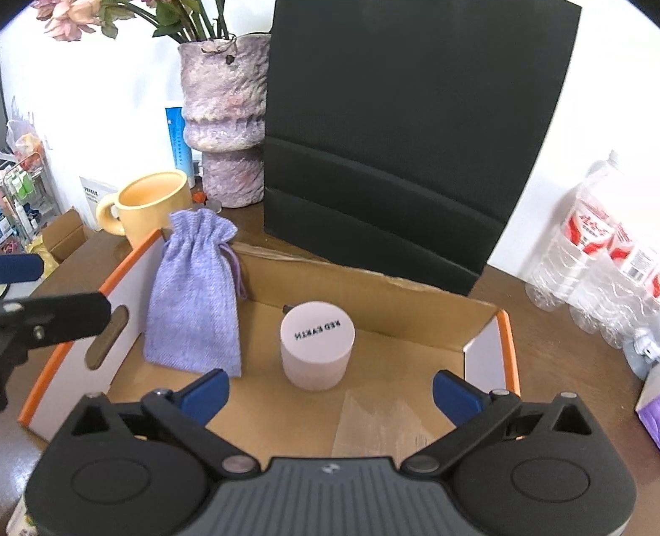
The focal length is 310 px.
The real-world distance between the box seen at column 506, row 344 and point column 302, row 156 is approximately 25.4 centimetres.
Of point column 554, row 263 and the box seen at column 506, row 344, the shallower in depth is the box seen at column 506, row 344.
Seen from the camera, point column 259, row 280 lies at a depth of 28.7 centimetres.
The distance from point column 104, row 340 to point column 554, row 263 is 47.7 centimetres.
